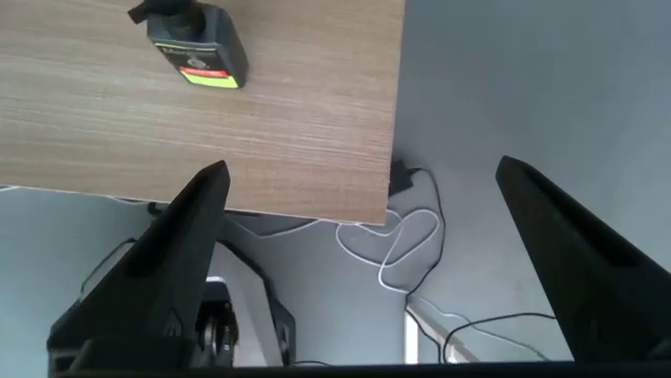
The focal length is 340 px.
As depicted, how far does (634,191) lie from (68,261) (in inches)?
74.90

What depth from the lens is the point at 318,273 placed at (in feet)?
3.71

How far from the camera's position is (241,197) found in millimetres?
369

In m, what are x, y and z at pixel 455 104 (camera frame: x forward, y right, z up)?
(1.213, 0.430, 0.291)

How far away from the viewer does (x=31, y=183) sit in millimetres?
352

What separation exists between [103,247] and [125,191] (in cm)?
82.8

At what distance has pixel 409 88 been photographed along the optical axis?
3.954 ft

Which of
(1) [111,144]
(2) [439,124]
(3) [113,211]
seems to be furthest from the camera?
(2) [439,124]

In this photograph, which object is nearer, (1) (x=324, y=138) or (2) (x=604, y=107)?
(1) (x=324, y=138)

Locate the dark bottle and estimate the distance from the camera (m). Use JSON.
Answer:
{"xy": [194, 53], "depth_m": 0.288}

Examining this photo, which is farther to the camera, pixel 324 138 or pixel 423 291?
pixel 423 291

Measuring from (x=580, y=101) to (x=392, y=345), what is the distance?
1107 mm

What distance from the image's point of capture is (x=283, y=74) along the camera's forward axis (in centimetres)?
38.5

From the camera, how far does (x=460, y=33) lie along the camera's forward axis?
4.075 feet

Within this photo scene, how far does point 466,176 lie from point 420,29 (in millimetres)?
550

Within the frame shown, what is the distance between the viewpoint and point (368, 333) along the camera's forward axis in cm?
112.2

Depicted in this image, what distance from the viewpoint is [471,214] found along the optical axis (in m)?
1.19

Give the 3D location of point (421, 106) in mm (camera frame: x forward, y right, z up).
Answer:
(1203, 308, 281)
